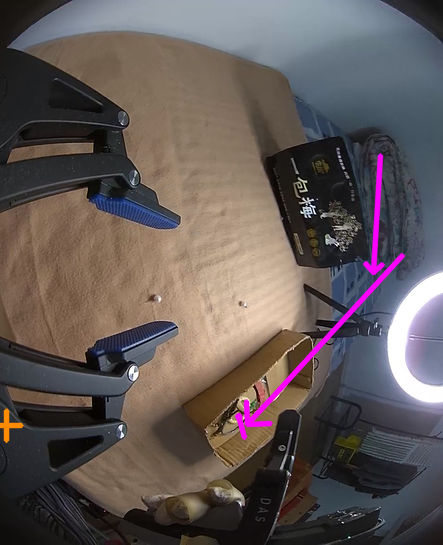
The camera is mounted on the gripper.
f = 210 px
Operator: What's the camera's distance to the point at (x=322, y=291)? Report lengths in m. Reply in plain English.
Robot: The point at (x=322, y=291) appears at a camera distance of 0.519 meters.
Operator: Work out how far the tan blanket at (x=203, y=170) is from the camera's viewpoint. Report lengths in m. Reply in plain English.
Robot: From where the picture was taken, the tan blanket at (x=203, y=170) is about 0.276 meters away.
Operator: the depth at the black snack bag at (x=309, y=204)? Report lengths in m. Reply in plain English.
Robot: The black snack bag at (x=309, y=204) sits 0.344 meters from the camera.
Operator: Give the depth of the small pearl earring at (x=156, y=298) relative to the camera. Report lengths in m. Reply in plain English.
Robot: In camera coordinates, the small pearl earring at (x=156, y=298) has a depth of 0.243 meters.
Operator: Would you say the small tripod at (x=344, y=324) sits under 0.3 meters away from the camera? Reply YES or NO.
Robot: NO
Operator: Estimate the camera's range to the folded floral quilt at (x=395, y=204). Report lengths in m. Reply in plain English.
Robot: The folded floral quilt at (x=395, y=204) lies at roughly 0.746 meters from the camera.
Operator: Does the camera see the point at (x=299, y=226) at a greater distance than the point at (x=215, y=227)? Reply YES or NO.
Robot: YES
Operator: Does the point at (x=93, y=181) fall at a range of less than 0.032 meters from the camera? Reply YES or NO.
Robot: NO
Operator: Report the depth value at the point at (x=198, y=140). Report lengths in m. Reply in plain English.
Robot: The camera is separated from the point at (x=198, y=140) by 0.265 meters.
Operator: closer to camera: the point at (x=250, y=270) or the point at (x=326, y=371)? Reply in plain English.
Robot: Between the point at (x=250, y=270) and the point at (x=326, y=371), the one more in the foreground is the point at (x=250, y=270).
